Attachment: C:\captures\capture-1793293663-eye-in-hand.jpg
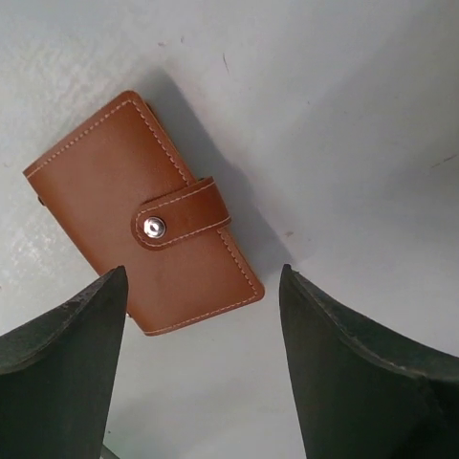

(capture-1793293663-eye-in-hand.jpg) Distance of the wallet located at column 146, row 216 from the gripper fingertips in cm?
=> 4.2
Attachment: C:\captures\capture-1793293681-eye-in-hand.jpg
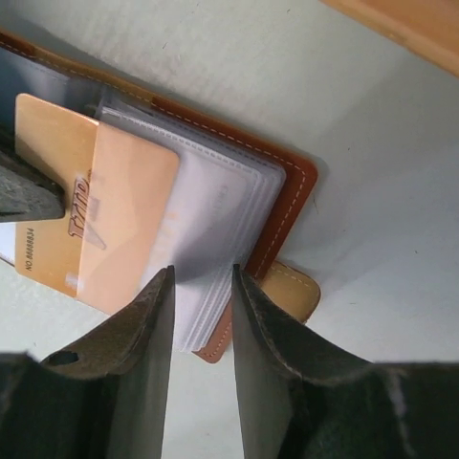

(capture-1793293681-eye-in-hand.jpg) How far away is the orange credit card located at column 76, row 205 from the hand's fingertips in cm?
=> 5.2
